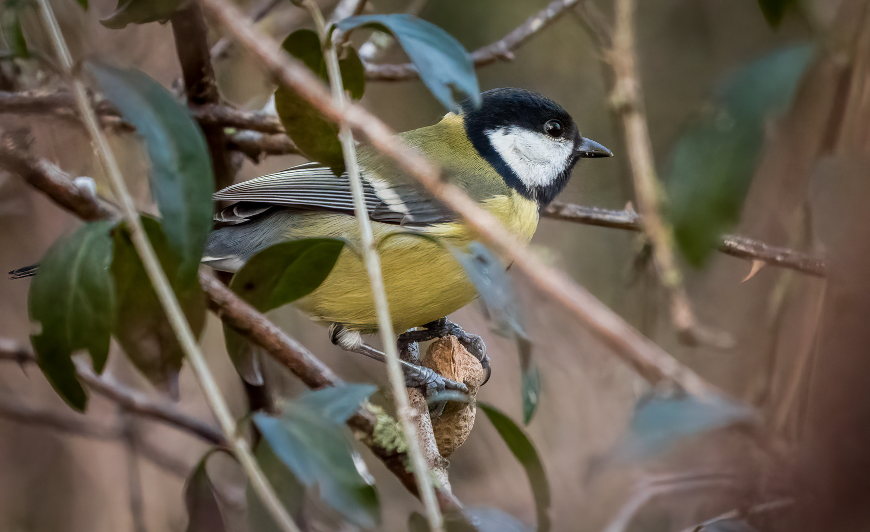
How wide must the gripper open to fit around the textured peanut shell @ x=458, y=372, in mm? Approximately 14 millimetres.
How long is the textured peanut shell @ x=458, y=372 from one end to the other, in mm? Approximately 26 millimetres.
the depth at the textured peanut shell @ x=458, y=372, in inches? Approximately 8.3 inches.
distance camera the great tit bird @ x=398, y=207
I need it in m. Approximately 0.246 metres.
